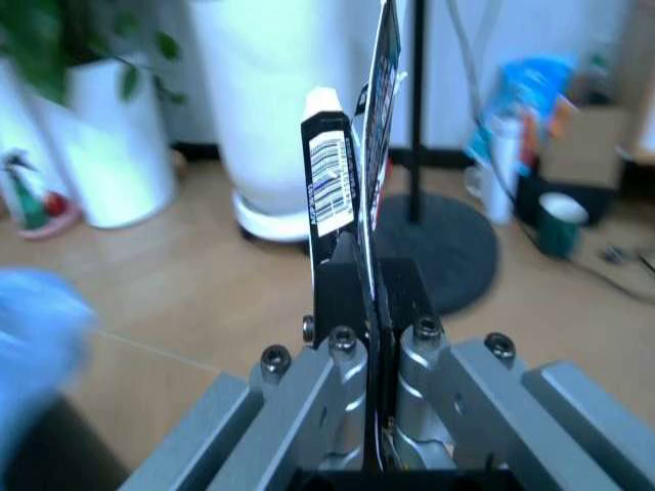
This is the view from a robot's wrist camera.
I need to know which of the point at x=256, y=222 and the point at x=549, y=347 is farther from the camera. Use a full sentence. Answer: When the point at x=256, y=222 and the point at x=549, y=347 are compared by camera distance, the farther is the point at x=256, y=222.
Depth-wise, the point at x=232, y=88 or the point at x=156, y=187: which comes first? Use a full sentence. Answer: Of the point at x=232, y=88 and the point at x=156, y=187, the camera is closer to the point at x=232, y=88.
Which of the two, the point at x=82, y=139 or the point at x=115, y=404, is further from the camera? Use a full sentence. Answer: Of the point at x=82, y=139 and the point at x=115, y=404, the more remote from the camera is the point at x=82, y=139.
